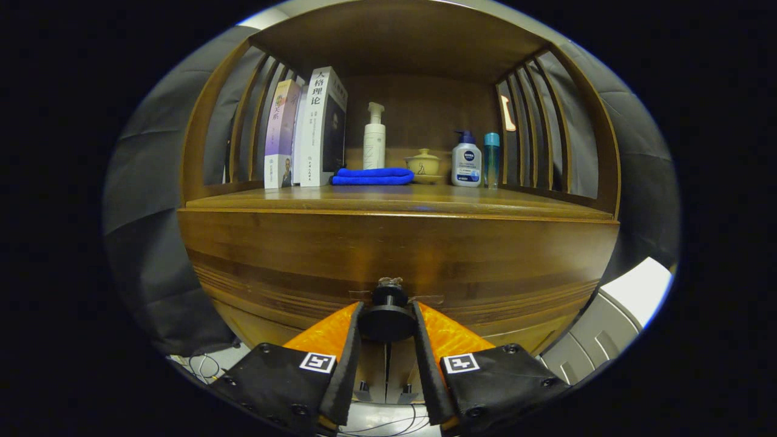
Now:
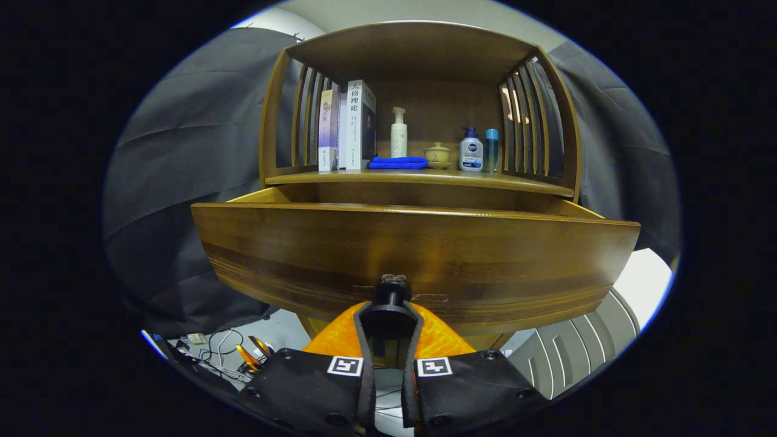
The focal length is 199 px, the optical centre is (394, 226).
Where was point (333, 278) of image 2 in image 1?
moved
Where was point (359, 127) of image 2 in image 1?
[319, 127]
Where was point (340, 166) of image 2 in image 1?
[294, 181]
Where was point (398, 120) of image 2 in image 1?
[374, 120]
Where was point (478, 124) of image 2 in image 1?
[472, 128]
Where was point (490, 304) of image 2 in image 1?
moved
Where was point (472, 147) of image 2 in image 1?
[468, 155]
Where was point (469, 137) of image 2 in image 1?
[464, 143]
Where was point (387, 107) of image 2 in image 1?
[361, 104]
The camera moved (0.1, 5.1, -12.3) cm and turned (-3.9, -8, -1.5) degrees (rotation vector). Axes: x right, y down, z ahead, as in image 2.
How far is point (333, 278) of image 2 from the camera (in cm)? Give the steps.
In image 1: it moved, so can't triangulate
Depth ≈ 15.2 cm
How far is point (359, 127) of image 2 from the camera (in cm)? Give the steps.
In image 1: (319, 127)
Lens distortion: too large to triangulate
Depth ≈ 37.9 cm
